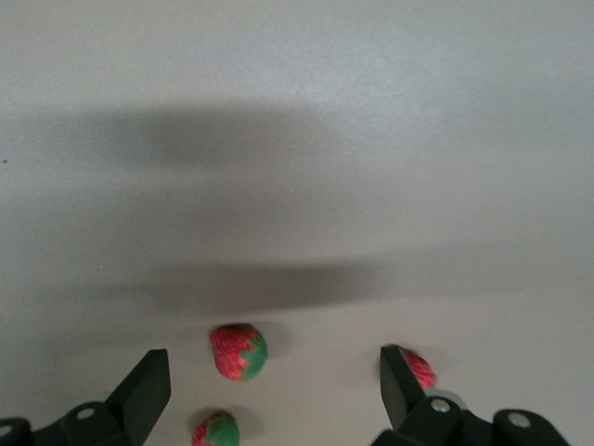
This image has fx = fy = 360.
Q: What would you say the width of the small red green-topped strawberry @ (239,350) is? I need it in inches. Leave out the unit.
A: 1.3
